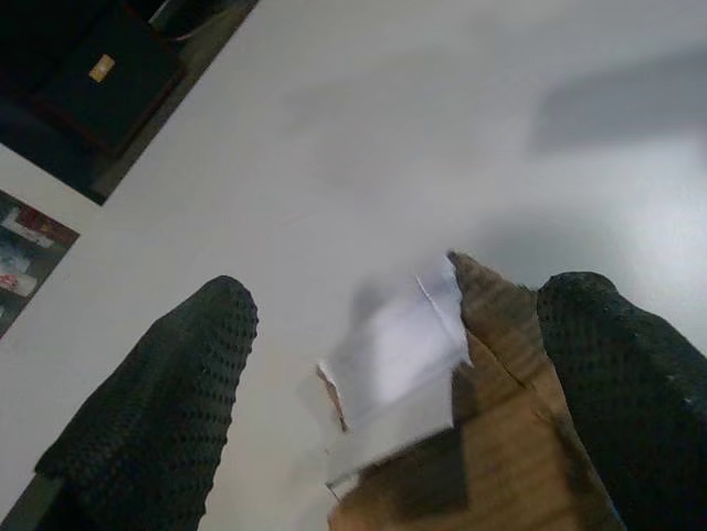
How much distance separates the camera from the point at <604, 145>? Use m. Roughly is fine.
0.18 metres
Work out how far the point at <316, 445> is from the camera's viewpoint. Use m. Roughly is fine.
0.19 metres
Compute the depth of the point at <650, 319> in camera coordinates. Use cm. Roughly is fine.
7 centimetres
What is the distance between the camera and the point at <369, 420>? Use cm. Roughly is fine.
17 centimetres
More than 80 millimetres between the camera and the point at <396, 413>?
yep
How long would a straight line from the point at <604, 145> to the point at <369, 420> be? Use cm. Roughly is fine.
15 centimetres
